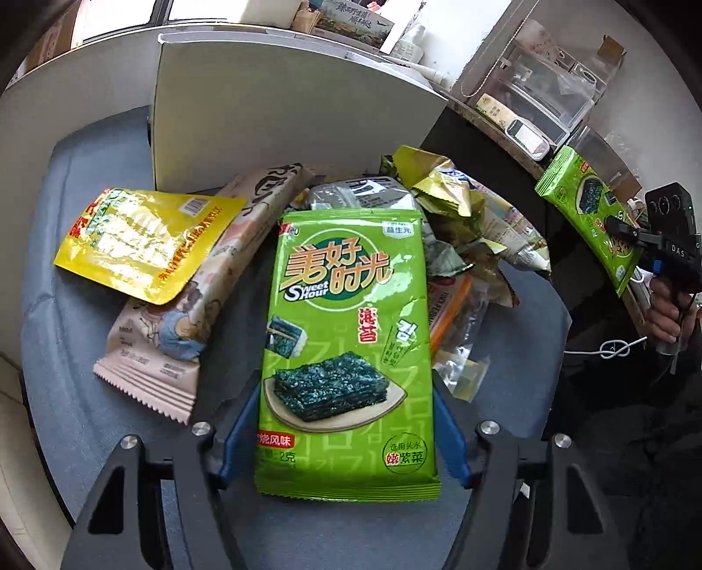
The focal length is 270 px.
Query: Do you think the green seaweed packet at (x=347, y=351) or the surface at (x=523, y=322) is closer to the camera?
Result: Looks like the green seaweed packet at (x=347, y=351).
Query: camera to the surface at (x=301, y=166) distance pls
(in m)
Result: Roughly 0.16 m from the viewpoint.
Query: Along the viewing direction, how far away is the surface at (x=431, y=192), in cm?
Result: Close to 16 cm.
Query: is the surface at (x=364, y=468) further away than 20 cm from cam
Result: no
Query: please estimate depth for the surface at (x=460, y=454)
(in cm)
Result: Around 7 cm.
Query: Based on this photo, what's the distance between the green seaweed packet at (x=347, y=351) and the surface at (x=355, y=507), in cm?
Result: Best guess: 8 cm.
